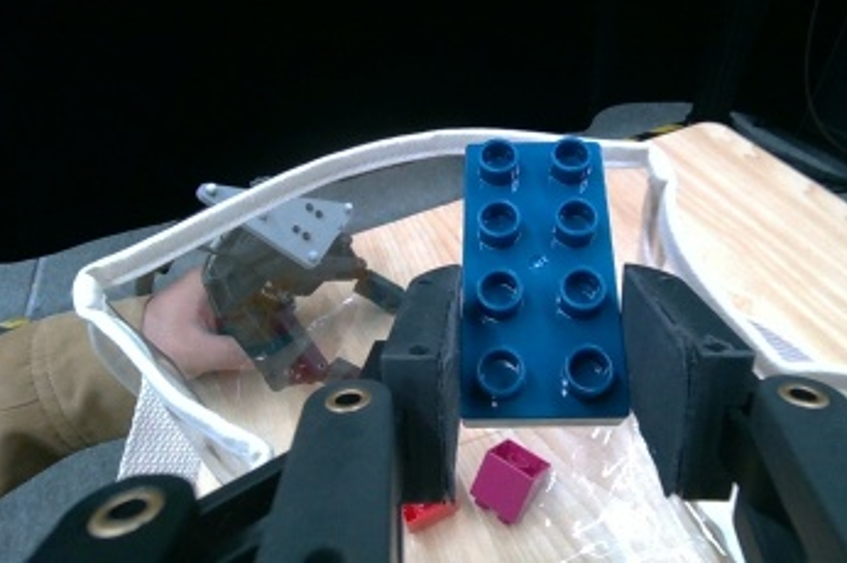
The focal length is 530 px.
If the camera faces along -z, as in OpenGL, which would have the larger z coordinate, the blue studded brick located at x=542, y=275 or the magenta brick located at x=505, y=476?
the blue studded brick
Were the two exactly the same model, which would appear bigger in this gripper's view, the magenta brick located at x=505, y=476 or the blue studded brick located at x=542, y=275?
the blue studded brick
